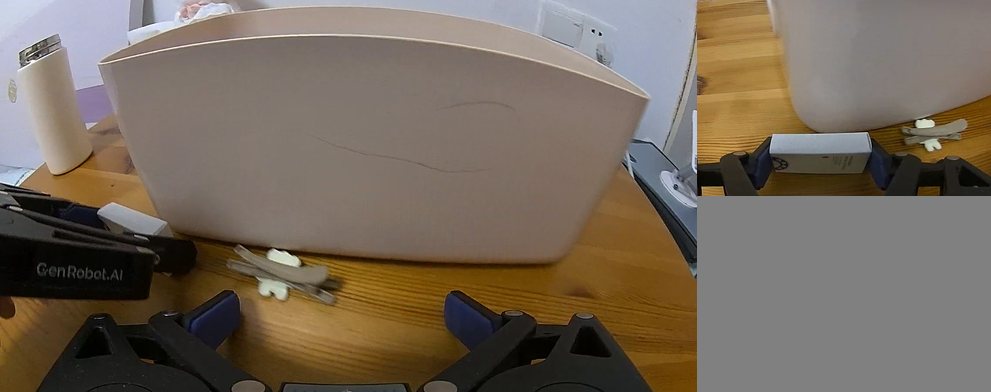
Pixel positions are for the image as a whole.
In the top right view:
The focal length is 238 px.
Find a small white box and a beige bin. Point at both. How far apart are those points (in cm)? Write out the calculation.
Small white box: at (819, 154), depth ≈ 12.5 cm
Beige bin: at (900, 57), depth ≈ 11.3 cm
Offset in the image plane ≈ 6.5 cm
Depth offset = 12.5 - 11.3 = 1.2 cm
Distance = sqrt(offset in the image plane^2 + depth offset^2) = sqrt(6.5^2 + 1.2^2) = 6.6 cm
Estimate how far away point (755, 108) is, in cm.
19.1
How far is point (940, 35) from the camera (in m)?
0.106
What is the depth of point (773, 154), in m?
0.125
